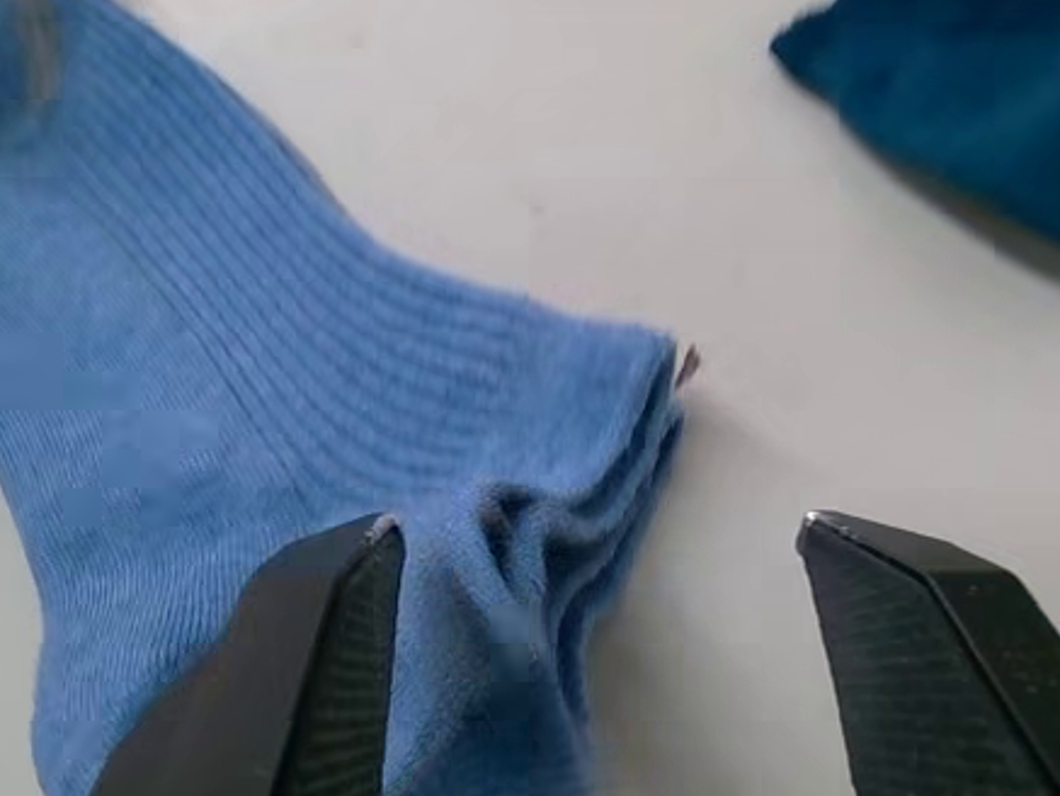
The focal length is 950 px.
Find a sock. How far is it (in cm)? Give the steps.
Pixel: (197, 374)
Edges: (34, 707), (340, 209)
Apparent size = sqrt((340 - 34)^2 + (707 - 209)^2) = 584 px
Real size ≈ 9.4 cm
Distance from the camera = focal length * real size / apparent size = 950 * 9.4 / 584 = 15.3 cm
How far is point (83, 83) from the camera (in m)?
0.205
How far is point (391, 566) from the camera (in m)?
0.091
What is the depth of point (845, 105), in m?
0.156
